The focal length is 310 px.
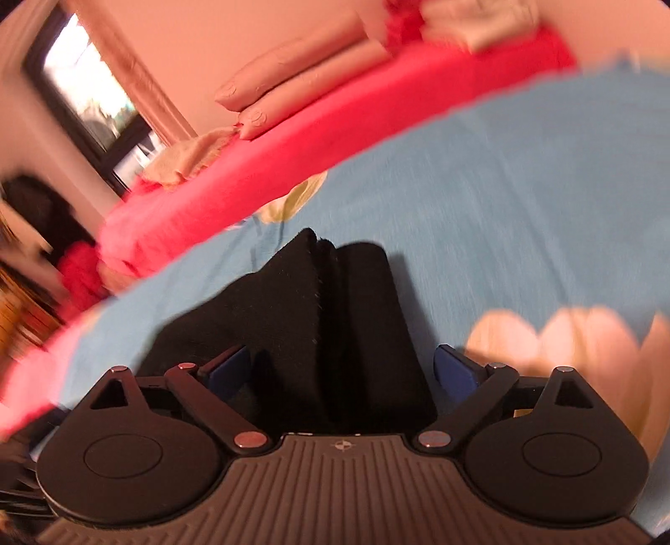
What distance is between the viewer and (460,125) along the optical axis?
28.0cm

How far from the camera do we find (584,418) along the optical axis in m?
0.051

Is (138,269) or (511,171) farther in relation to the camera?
(138,269)

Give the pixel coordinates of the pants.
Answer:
(335, 327)

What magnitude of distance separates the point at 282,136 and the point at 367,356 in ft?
2.420

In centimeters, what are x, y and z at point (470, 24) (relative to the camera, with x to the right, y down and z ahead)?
(31.5, -60.5, 54.2)

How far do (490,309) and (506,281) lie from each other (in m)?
0.019

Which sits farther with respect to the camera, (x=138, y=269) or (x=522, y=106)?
(x=138, y=269)

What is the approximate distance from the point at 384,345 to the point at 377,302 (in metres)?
0.026

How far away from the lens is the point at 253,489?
0.140ft

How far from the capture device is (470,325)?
153mm

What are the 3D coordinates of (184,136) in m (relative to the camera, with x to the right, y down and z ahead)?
(-0.807, -0.696, 1.356)

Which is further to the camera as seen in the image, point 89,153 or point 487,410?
point 89,153

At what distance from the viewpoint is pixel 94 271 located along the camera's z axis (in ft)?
5.719

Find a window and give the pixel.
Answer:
[84, 92]

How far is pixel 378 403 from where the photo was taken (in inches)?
4.76

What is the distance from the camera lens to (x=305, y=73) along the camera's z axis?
75.1 centimetres

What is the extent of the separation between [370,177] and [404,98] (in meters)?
0.479

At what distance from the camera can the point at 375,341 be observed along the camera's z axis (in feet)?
0.462
